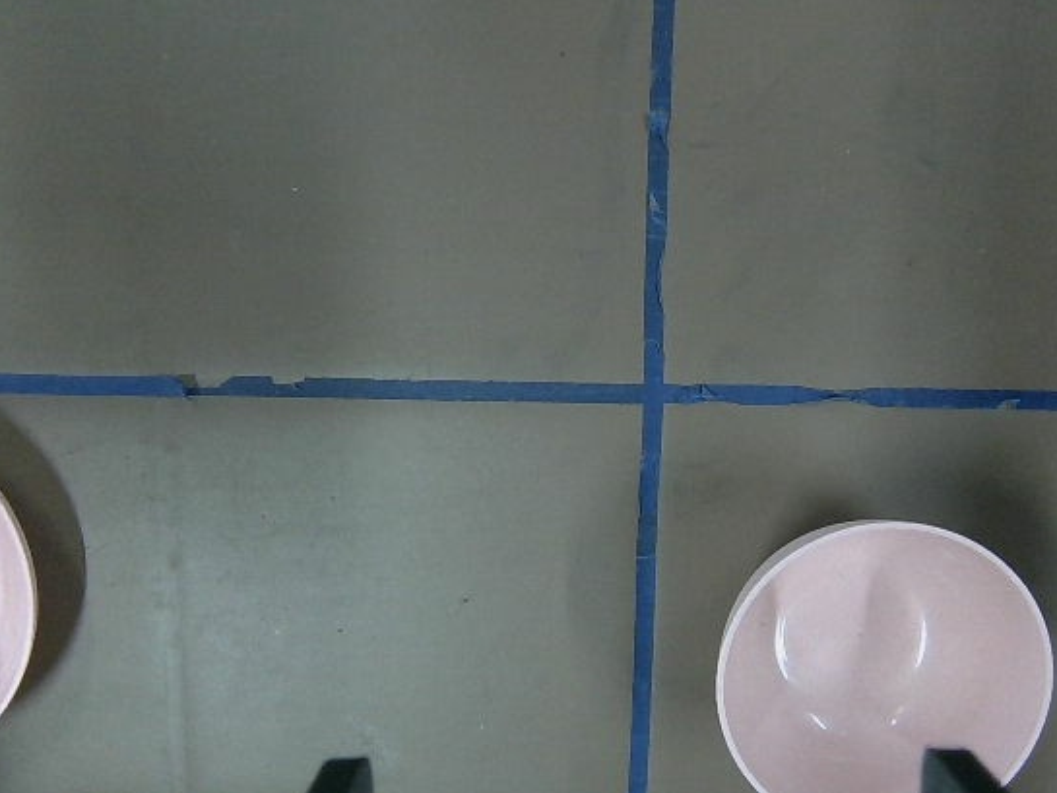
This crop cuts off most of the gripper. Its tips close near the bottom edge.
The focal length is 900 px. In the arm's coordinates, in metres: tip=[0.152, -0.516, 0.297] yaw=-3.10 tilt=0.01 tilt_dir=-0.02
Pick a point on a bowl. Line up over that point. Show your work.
Bowl: pixel (887, 681)
Going straight down, the gripper lands at: (608, 510)
Gap right in the image ≈ 0.143 m
Gap up in the image ≈ -0.092 m
Image right, in the arm's axes = (cos(yaw), sin(yaw)) = (cos(-3.10), sin(-3.10)) = (-0.999, -0.042)
Image up, in the arm's axes = (-sin(yaw), cos(yaw)) = (0.042, -0.999)
Move = gap right × image right + gap up × image up = 0.143 × (-0.999, -0.042) + (-0.092) × (0.042, -0.999) = (-0.147, 0.086) m
Goal = tip + move = (0.152, -0.516) + (-0.147, 0.086) = (0.005, -0.430) m
Distance to move = √((-0.147)² + 0.086²) = 0.170 m
Lined up already (within 0.02 m)? 0.170 ≥ 0.02, so no
